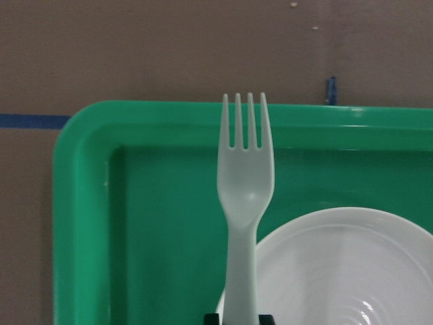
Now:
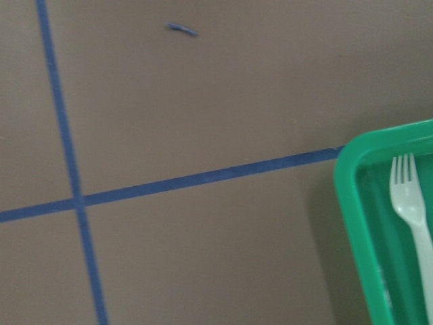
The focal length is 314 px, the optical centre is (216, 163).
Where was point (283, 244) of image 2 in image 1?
out of view
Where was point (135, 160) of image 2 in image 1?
out of view
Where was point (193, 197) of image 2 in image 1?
out of view
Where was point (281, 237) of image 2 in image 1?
out of view
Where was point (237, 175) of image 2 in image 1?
out of view
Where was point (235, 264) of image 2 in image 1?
out of view
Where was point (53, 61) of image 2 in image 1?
out of view
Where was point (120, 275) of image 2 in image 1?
out of view
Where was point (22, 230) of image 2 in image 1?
out of view
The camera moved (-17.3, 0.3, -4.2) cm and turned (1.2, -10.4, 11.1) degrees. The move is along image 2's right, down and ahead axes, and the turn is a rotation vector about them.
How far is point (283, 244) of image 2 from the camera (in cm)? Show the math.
Same point in image 1: out of view, so can't triangulate
Depth ≈ 27.4 cm
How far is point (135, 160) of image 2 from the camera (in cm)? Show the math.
Same point in image 1: out of view, so can't triangulate
Depth ≈ 29.1 cm
